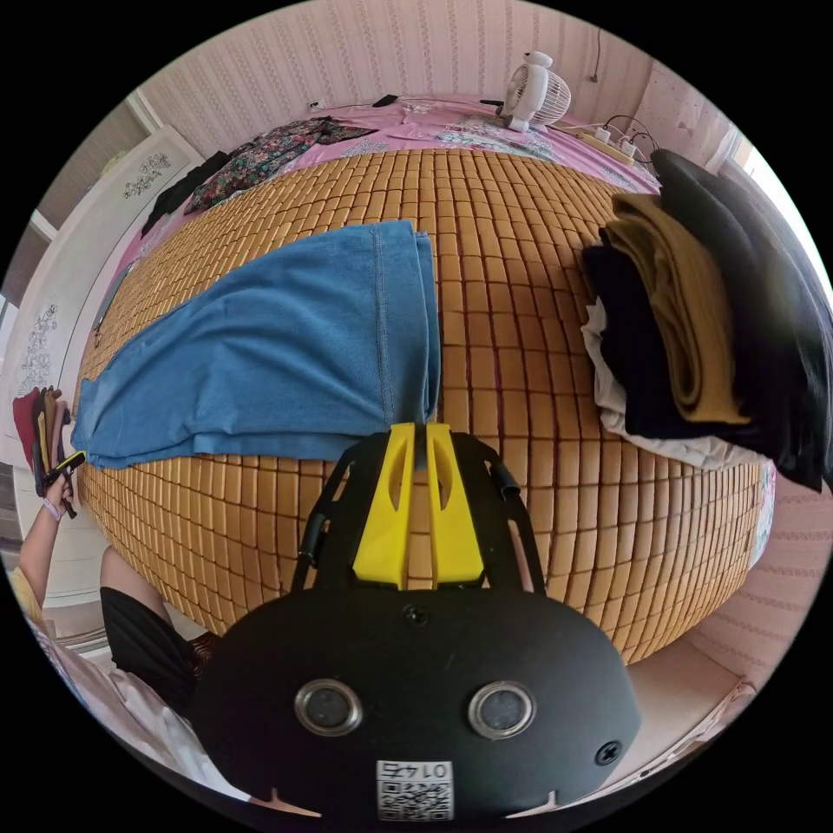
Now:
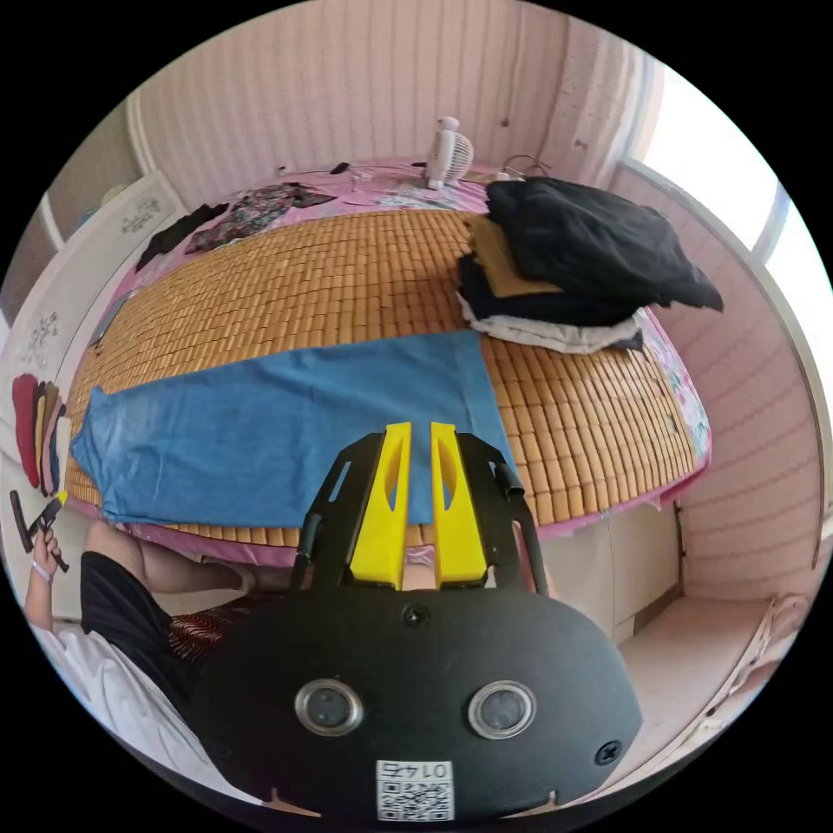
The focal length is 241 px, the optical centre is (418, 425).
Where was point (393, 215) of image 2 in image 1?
[462, 156]
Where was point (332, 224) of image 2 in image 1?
[367, 164]
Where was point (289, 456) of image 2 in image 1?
hidden
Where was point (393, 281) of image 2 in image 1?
[468, 280]
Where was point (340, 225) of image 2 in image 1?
[379, 165]
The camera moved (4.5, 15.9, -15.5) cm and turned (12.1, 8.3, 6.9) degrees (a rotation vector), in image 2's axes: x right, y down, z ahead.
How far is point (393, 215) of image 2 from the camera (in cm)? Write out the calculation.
Match in image 1: (462, 156)
Lens distortion: too large to triangulate
Estimated depth ≈ 49.3 cm
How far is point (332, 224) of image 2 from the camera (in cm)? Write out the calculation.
Match in image 1: (367, 164)
Lens distortion: too large to triangulate
Estimated depth ≈ 47.6 cm
